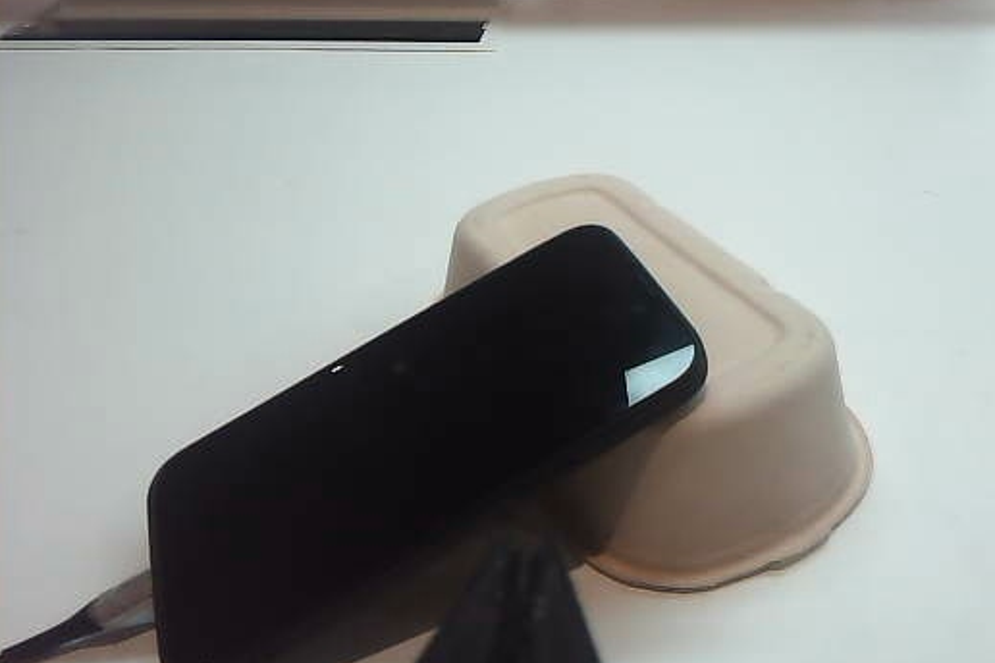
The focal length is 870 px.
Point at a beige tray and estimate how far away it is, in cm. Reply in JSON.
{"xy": [722, 496], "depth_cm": 25.3}
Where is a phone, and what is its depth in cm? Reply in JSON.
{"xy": [332, 486], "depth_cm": 24.5}
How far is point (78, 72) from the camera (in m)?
0.62
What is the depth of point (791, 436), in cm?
25.9
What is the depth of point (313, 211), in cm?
44.8
